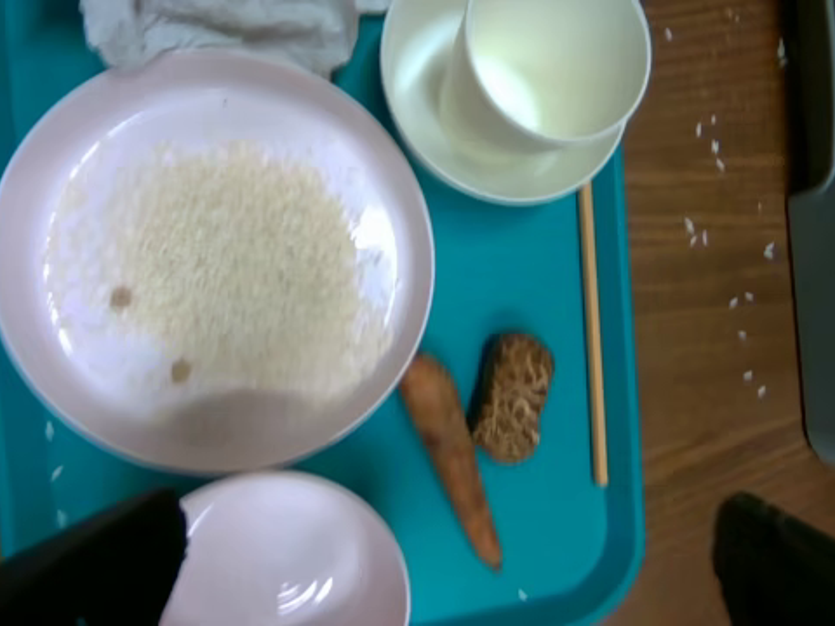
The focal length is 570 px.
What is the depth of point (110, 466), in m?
0.258
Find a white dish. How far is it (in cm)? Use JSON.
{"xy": [294, 562], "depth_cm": 27.3}
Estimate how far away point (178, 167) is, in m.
0.256
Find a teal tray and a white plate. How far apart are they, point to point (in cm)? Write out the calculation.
Teal tray: at (20, 54), depth ≈ 24.6 cm
White plate: at (204, 98), depth ≈ 25.2 cm
Difference in the image plane ≈ 8.1 cm
Depth difference = 25.2 − 24.6 = 0.6 cm
Distance = √(difference in the image plane² + depth difference²) = √(8.1² + 0.6²) = 8.1 cm
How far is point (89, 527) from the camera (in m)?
0.074
